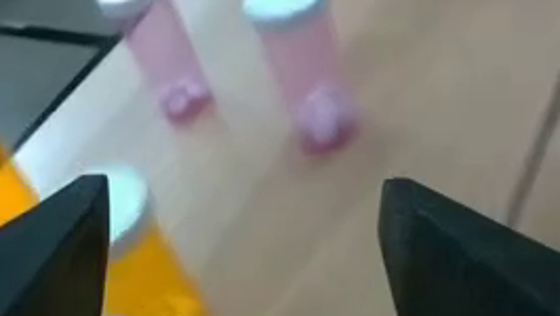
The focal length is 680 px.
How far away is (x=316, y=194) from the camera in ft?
0.757

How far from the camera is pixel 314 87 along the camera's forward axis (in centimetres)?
22.9

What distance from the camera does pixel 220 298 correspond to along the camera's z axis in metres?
0.213

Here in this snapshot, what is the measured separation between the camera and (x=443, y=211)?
0.095m

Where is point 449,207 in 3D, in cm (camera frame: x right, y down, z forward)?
(2.2, 0.6, 9.7)

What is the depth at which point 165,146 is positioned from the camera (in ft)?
0.874

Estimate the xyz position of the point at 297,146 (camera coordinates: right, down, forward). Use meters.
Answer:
(0.006, -0.005, 0.248)

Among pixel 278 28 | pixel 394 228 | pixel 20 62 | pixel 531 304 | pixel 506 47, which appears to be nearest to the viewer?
pixel 531 304

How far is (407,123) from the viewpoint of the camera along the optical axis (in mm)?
243

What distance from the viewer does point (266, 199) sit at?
236mm

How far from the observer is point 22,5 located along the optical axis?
2.490 metres

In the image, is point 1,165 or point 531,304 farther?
point 1,165

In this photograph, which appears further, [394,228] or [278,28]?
[278,28]

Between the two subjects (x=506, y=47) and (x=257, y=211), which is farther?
(x=506, y=47)

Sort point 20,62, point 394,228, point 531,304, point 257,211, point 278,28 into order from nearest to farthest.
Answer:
point 531,304 → point 394,228 → point 278,28 → point 257,211 → point 20,62

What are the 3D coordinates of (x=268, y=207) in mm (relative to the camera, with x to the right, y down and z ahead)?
(-5, 16, 232)

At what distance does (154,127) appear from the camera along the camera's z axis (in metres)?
0.276

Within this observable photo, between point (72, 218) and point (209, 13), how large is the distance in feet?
0.823

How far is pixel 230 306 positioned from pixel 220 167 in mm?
59

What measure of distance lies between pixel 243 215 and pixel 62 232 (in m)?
0.153

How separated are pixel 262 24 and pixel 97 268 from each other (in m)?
0.131

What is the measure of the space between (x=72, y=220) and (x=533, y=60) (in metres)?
0.204

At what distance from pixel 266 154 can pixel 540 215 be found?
19.4cm
